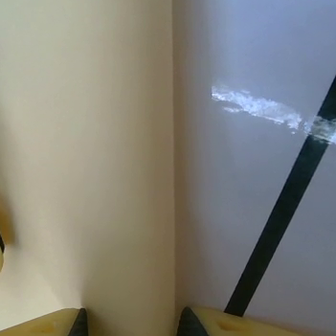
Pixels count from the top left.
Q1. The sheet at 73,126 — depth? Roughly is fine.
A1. roughly 9cm

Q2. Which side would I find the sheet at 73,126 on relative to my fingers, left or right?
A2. left

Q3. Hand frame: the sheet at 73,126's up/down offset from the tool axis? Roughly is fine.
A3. up by 4cm

